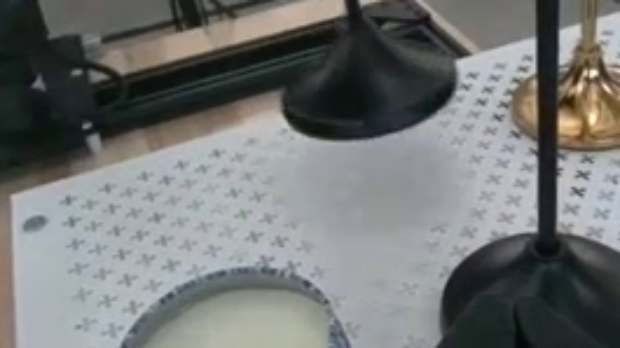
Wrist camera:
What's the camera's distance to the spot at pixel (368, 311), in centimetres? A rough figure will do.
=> 26
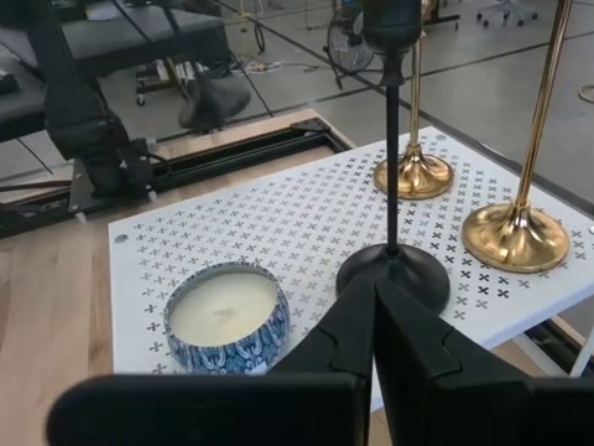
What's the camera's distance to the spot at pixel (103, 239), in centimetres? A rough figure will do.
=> 59
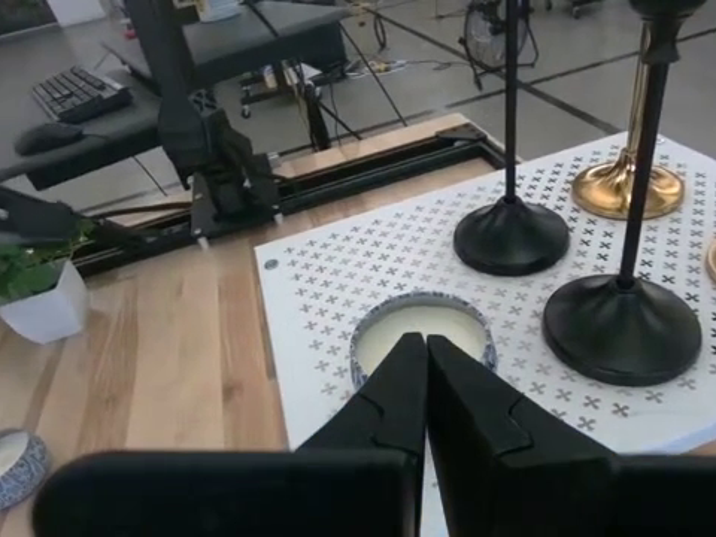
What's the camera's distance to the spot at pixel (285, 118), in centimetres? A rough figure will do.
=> 330
